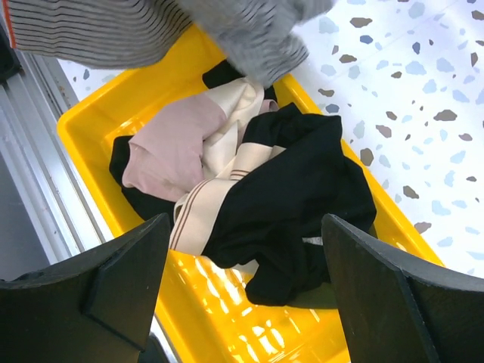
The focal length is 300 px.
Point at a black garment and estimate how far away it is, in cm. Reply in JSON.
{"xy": [276, 207], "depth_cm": 24.2}
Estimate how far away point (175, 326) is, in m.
0.283
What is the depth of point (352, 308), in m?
0.107
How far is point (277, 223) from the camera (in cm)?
25.3
